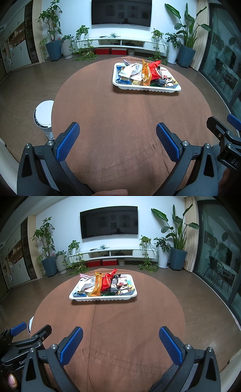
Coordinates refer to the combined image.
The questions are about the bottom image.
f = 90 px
What's the camera depth reading for the orange packet @ 97,284 (m)?
=> 0.4m.
Between the red bag @ 107,280 and the point at 158,230, which is at greater depth?
=> The point at 158,230.
Which is more close to camera, the white tray @ 104,298 or the point at 56,245?
=> The white tray @ 104,298.
Which is nearer to us in this shot, the point at 108,265 or the white bag @ 85,284?
=> The white bag @ 85,284.
Distance of the point at 165,250 from the lens (m)?
=> 1.8m.
I'd like to know the distance between the white bag @ 85,284 and the red bag @ 107,280. (in m)
=> 0.1m.
Which has the larger distance to the camera, the point at 173,254 or the point at 139,297?
=> The point at 173,254.
